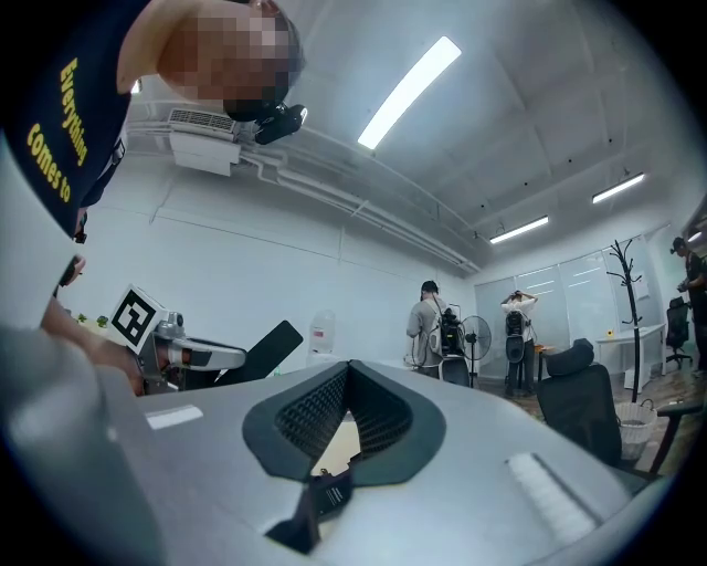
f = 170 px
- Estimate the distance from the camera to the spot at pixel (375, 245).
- 2.81 metres
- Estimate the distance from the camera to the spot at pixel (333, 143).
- 1.99 metres
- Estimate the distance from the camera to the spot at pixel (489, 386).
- 2.46 metres
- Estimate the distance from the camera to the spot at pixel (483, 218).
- 3.02 metres
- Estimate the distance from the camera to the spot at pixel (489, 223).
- 3.19 metres
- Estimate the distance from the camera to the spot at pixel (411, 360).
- 1.87 metres
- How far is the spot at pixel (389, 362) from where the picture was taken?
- 2.09 metres
